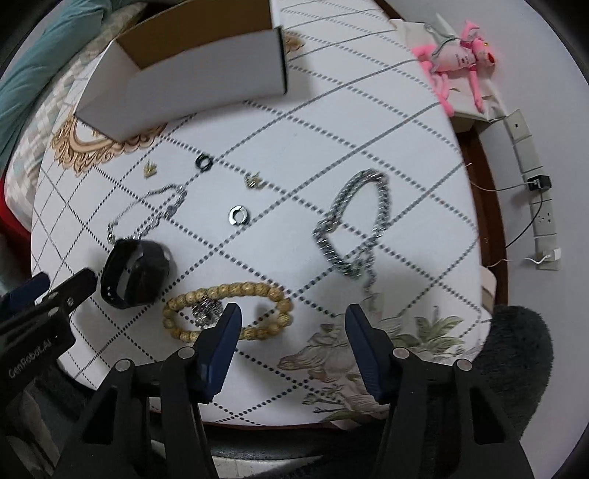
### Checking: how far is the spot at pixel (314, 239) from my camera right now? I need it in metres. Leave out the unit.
0.151

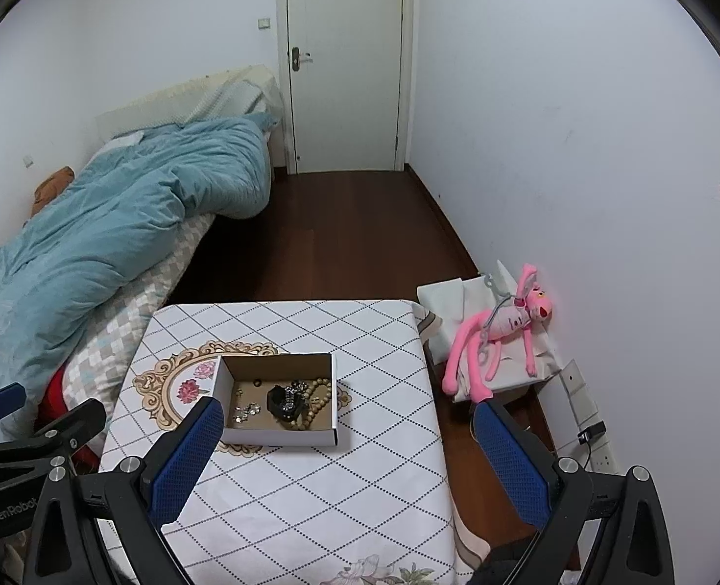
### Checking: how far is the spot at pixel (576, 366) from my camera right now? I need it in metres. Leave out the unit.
0.649

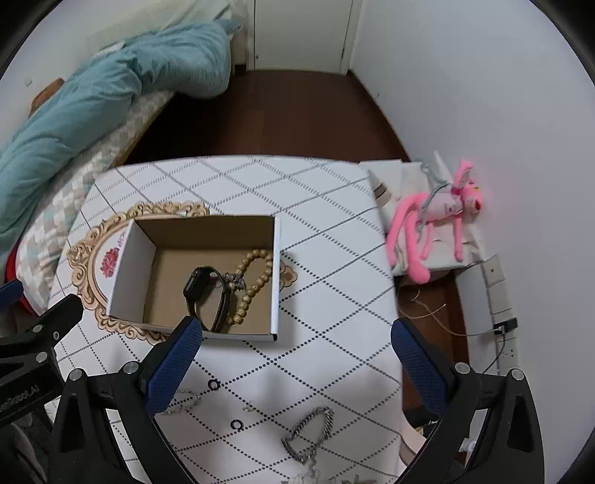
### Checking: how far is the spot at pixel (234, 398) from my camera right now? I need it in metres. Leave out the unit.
0.211

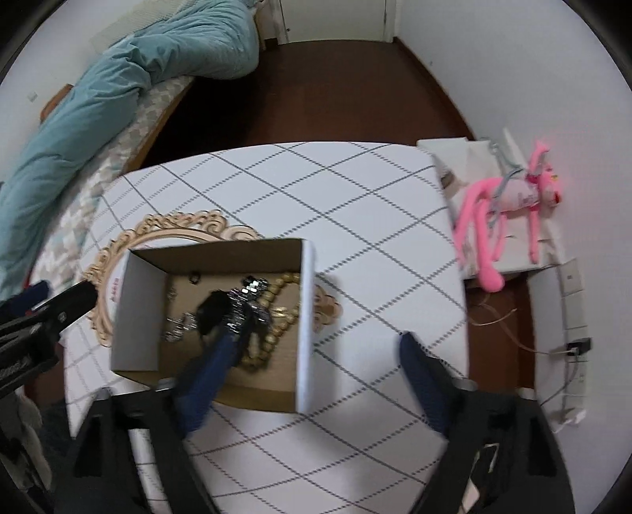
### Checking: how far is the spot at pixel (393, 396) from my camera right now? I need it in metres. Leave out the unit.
0.193

